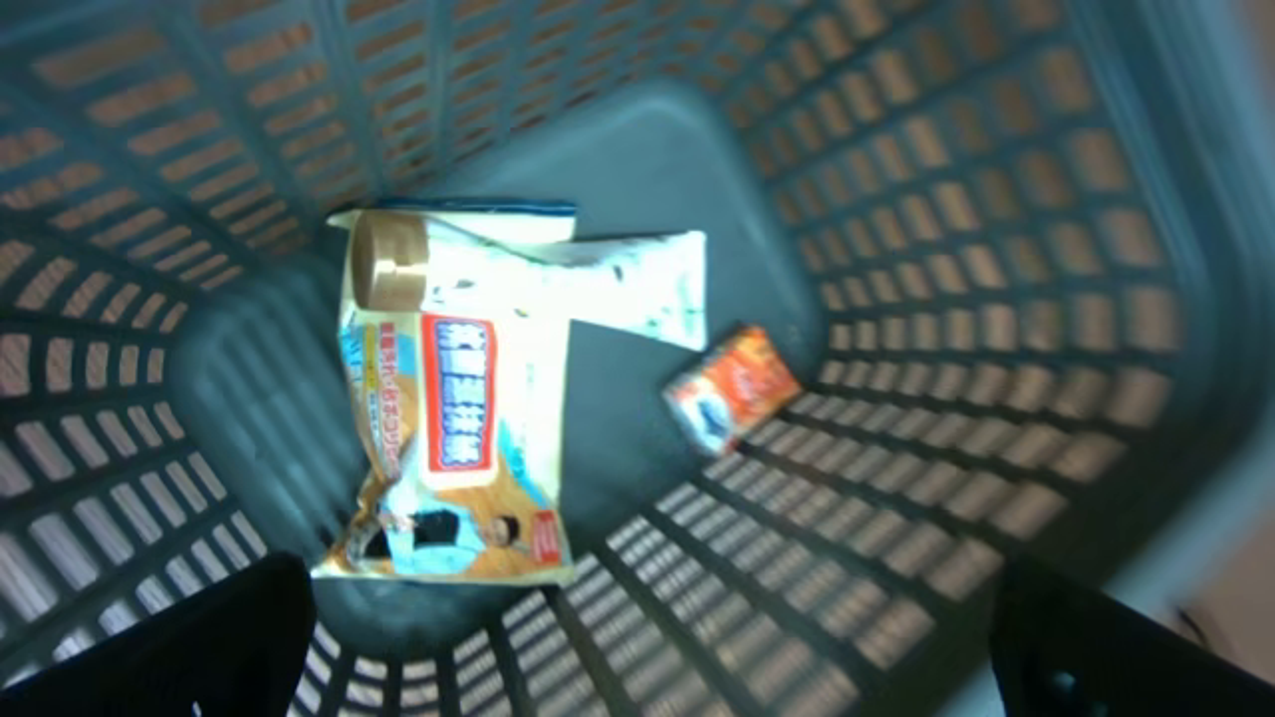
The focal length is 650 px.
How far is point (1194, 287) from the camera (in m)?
0.25
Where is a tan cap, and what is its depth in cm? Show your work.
Pixel: (391, 239)
Edges: (389, 212), (389, 309)
Size in the image = 309 − 212 = 97 px
True size ≈ 4.6 cm
Distance = focal length × true size ÷ size in the image = 650 × 4.6 ÷ 97 = 30.8 cm
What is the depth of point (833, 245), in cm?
40.7
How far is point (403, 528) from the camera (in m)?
0.32
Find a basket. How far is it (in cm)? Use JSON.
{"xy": [963, 180], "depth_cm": 31.0}
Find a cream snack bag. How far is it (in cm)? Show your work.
Pixel: (453, 369)
Edges: (441, 579), (469, 308)
Size in the image = √((469 − 441)² + (579 − 308)²) = 272 px
True size ≈ 14.0 cm
Distance = focal length × true size ÷ size in the image = 650 × 14.0 ÷ 272 = 33.5 cm
